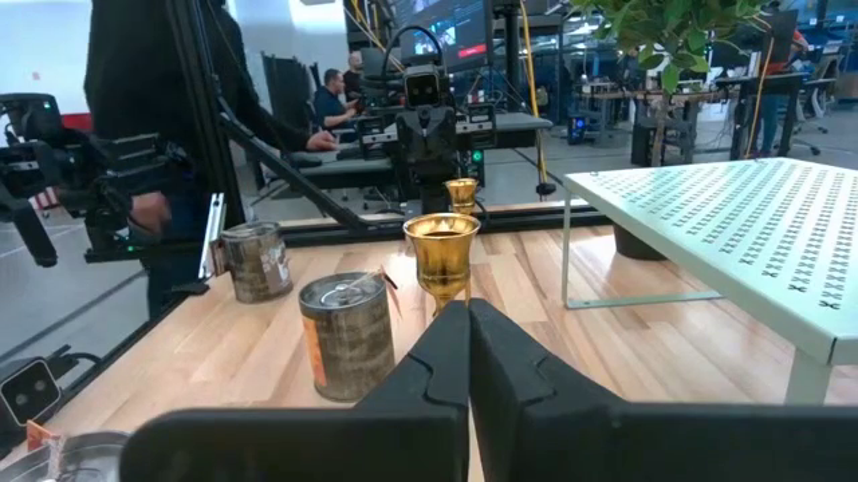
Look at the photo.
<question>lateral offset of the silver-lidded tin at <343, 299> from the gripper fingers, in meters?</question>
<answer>left 0.077</answer>
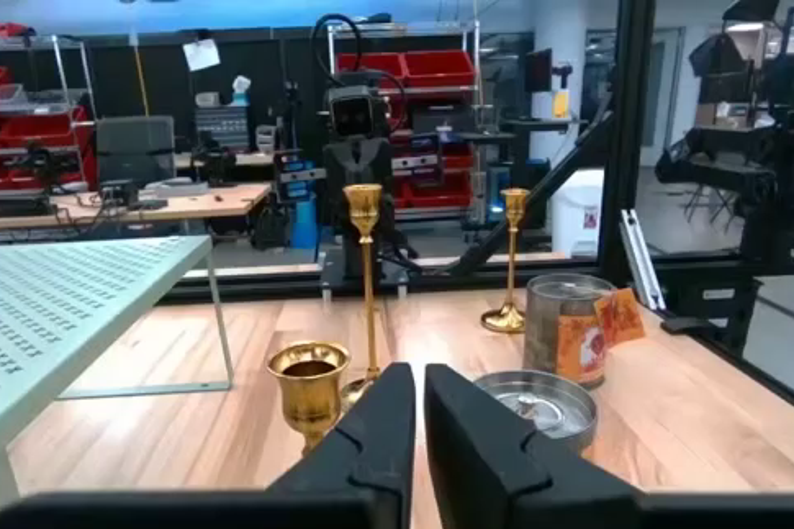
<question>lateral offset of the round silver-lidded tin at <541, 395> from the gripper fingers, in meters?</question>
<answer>right 0.088</answer>
